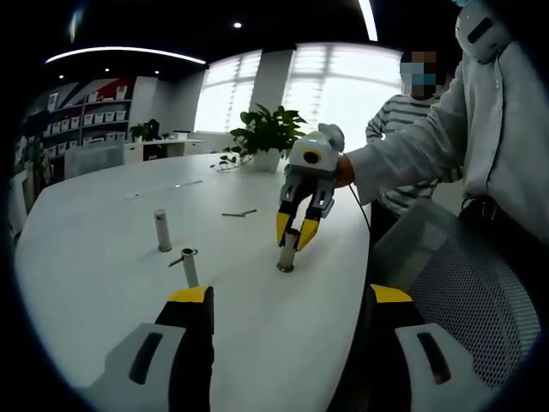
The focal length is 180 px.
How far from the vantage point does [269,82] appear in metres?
2.52

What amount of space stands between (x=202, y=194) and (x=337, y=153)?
39.6 centimetres

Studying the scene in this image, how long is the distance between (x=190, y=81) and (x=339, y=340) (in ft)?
17.90

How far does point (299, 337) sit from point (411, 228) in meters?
0.28

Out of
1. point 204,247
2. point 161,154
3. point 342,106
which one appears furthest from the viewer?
point 161,154

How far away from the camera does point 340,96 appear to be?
2.14 m

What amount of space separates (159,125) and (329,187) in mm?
3933

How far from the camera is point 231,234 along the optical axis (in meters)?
0.33

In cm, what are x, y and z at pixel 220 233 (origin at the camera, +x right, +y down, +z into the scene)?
(-12.6, 4.5, 32.4)

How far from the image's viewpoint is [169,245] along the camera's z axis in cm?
24.1

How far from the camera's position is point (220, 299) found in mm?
185

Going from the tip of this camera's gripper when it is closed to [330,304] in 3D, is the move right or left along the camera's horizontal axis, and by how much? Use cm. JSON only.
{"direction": "right", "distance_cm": 5.3}

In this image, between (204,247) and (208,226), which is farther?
(208,226)

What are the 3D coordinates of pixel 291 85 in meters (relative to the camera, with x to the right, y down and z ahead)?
(0.058, -1.981, 2.420)

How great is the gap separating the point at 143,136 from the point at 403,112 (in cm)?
366.0

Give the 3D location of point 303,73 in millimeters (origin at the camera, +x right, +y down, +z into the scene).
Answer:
(248, -2145, 2277)

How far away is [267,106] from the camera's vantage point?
104.16 inches

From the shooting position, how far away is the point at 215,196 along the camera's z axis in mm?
487

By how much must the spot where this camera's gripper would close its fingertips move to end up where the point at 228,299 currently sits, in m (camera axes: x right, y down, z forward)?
(-0.074, 0.050, 0.073)

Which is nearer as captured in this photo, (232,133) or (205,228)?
(205,228)

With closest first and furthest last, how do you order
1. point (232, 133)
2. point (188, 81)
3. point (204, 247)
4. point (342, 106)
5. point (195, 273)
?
point (195, 273), point (204, 247), point (232, 133), point (342, 106), point (188, 81)

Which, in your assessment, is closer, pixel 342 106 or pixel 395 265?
pixel 395 265

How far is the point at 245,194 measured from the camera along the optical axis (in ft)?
1.81

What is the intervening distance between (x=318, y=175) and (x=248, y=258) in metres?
0.17

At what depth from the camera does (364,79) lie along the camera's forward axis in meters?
1.90

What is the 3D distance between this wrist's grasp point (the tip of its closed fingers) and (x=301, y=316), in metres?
0.10

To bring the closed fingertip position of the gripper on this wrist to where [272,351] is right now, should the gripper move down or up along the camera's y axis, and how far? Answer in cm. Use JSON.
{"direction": "down", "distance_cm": 8.1}
